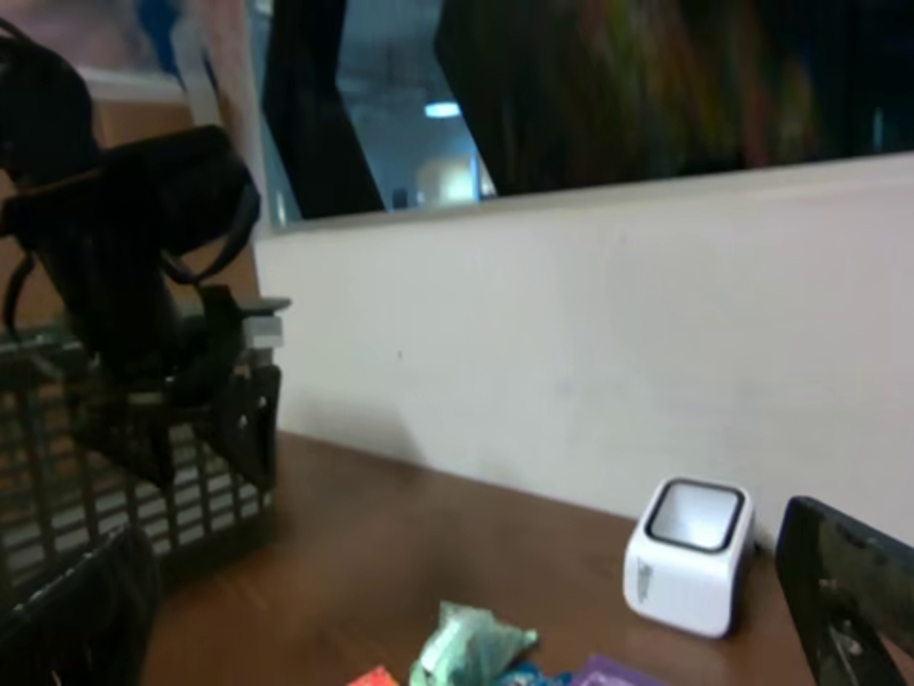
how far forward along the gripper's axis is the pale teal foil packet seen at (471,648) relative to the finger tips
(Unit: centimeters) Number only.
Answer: 23.5
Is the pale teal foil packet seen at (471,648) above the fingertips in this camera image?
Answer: no
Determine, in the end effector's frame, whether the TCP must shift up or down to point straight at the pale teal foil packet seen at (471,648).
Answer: down
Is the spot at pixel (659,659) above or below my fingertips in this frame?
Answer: below
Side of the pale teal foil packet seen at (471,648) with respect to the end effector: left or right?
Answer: right
